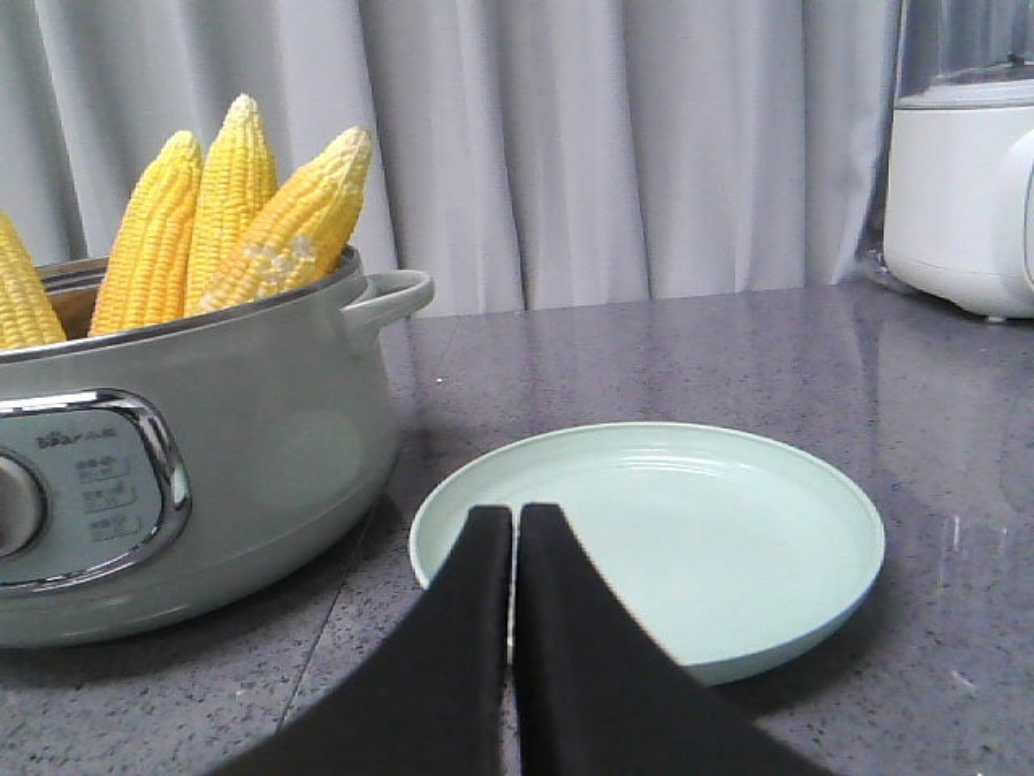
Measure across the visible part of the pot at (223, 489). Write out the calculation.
Physical size ≈ 12.0 cm
Edge pixels: (173, 321), (254, 591)
Size in the image = √((254 − 173)² + (591 − 321)²) = 282 px
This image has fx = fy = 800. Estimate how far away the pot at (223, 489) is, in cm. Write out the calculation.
Depth = focal length × physical size ÷ size in the image = 800 × 12.0 ÷ 282 = 34.0 cm
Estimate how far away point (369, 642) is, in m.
0.329
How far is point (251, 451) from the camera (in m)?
0.326
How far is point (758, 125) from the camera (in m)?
0.759
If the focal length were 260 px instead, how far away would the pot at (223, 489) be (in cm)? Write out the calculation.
Depth = focal length × physical size ÷ size in the image = 260 × 12.0 ÷ 282 = 11.1 cm
